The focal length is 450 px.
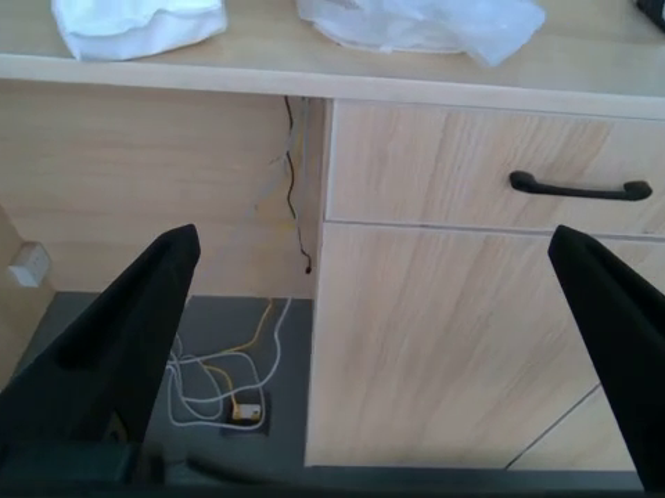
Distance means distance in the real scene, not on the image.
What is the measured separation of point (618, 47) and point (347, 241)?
304mm

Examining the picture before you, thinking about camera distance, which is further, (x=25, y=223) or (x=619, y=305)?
(x=25, y=223)

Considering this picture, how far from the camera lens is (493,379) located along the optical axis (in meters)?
0.69

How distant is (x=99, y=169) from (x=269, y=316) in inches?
21.24

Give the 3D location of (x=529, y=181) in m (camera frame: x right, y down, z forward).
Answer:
(0.176, -0.059, 0.400)

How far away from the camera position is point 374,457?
947 millimetres

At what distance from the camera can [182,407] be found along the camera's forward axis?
3.506ft

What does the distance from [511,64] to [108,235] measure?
99.5cm

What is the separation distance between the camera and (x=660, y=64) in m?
0.37

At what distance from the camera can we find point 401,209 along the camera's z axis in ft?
1.49

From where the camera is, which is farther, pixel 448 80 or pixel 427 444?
pixel 427 444

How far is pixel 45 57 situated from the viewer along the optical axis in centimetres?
34.7

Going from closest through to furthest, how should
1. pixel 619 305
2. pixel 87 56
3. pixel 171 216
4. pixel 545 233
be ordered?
pixel 619 305 → pixel 87 56 → pixel 545 233 → pixel 171 216

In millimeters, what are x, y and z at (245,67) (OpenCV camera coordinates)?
(-65, -135, 340)

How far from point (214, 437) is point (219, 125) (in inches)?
27.24

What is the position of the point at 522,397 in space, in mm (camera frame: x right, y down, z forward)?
(317, 250, 741)

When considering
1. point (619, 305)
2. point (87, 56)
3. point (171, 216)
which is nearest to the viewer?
point (619, 305)

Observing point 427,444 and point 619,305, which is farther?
point 427,444

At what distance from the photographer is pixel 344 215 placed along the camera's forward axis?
45.8 centimetres

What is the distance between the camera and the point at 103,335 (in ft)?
0.29

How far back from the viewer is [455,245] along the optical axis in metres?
0.49

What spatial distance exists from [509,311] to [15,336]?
44.68 inches

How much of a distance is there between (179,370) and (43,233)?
455 mm
